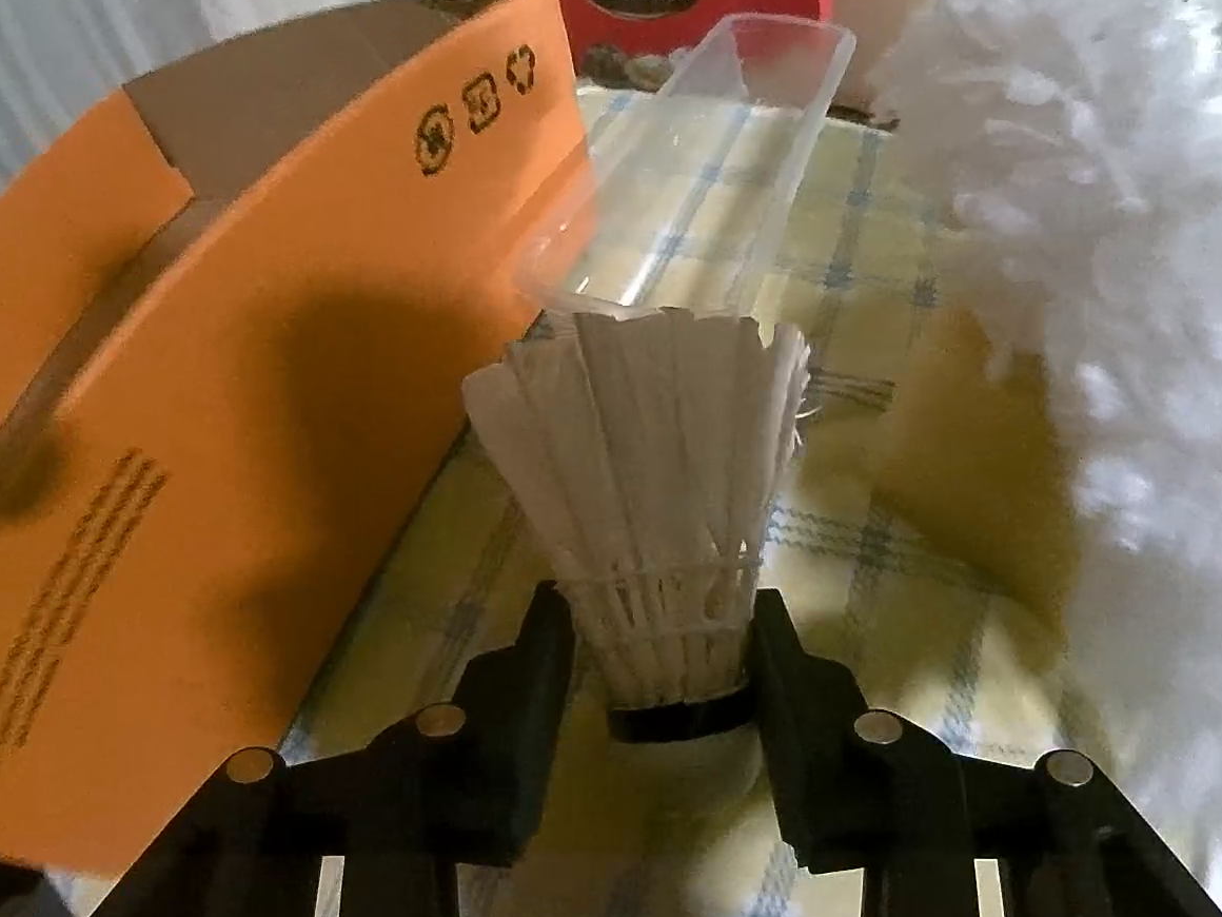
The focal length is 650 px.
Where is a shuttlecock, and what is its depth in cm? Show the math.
Location: (641, 443)
Endpoints: (605, 316), (751, 612)
Apparent size = √((751 − 605)² + (612 − 316)²) = 330 px
Real size ≈ 5.1 cm
Distance from the camera = focal length × real size ÷ apparent size = 650 × 5.1 ÷ 330 = 10.0 cm
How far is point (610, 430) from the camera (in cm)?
9.6
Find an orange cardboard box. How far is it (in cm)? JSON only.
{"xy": [166, 405], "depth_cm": 8.3}
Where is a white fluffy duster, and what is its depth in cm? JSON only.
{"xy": [1115, 129], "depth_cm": 7.3}
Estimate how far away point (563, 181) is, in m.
0.18
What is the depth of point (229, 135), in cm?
24.9
